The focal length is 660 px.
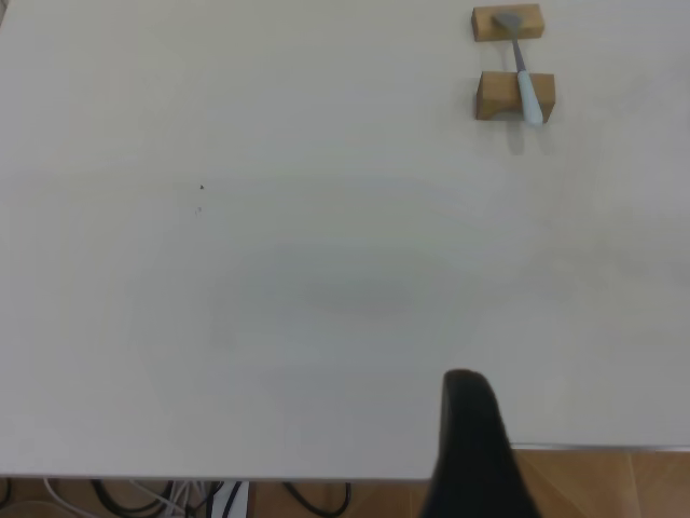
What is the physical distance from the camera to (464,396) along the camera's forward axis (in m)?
0.11

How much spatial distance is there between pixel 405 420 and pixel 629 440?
15.1 centimetres

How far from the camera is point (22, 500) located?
4.338 ft

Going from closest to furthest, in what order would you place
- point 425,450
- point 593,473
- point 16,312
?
1. point 425,450
2. point 16,312
3. point 593,473

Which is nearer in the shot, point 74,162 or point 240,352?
point 240,352

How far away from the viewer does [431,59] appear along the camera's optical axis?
61.1 centimetres

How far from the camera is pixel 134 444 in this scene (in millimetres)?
464

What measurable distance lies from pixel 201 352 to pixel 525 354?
23.8 cm

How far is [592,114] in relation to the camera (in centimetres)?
57.6

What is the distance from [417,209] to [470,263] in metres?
0.06

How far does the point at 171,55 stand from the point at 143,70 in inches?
1.18

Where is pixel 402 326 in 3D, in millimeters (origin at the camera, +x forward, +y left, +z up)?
(494, -38, -45)

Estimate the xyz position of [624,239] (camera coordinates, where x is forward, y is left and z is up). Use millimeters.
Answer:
(520, -213, 22)

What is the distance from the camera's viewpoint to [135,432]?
46.7cm

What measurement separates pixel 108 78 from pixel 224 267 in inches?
9.19

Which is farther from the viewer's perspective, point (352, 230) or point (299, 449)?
point (352, 230)

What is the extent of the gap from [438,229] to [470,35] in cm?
21.3

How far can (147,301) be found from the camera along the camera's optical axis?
0.51 metres

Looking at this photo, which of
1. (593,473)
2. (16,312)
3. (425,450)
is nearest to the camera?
(425,450)

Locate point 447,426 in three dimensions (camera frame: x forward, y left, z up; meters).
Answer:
(0.104, -0.015, -0.025)

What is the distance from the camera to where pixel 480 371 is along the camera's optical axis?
1.560 ft

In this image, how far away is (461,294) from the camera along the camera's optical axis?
1.654 feet

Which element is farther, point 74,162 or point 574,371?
point 74,162
